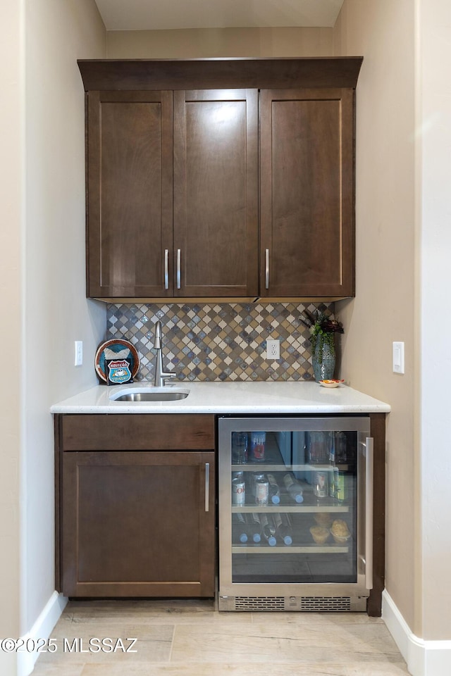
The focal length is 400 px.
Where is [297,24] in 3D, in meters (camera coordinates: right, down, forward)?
(0.42, -1.84, 2.34)

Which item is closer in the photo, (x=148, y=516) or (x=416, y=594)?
(x=416, y=594)

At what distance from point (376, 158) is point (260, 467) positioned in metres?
1.44

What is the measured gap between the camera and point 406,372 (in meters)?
1.47

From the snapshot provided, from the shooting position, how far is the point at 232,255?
204 cm

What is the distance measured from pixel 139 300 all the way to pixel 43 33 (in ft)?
3.93

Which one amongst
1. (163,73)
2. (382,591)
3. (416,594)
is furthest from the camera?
(163,73)

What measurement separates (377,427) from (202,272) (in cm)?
110

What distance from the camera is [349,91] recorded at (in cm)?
202

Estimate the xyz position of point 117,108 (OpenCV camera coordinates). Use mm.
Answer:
(-551, -1168, 2025)

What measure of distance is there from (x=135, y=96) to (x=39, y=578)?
2.22 m

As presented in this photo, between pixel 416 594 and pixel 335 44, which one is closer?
pixel 416 594

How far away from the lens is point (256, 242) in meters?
2.04

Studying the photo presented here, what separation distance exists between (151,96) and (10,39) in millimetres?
754

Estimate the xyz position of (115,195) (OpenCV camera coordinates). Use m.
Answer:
(-0.57, -0.73, 2.04)

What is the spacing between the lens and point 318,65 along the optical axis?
6.45ft

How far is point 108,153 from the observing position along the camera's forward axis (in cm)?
204

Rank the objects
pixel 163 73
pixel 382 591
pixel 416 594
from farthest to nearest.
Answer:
1. pixel 163 73
2. pixel 382 591
3. pixel 416 594

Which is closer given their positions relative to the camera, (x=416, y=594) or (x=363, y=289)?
(x=416, y=594)

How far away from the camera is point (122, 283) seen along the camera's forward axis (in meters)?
2.06

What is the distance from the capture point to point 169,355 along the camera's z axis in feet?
7.83

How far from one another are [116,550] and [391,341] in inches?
56.4

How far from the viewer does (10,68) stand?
1.40 m
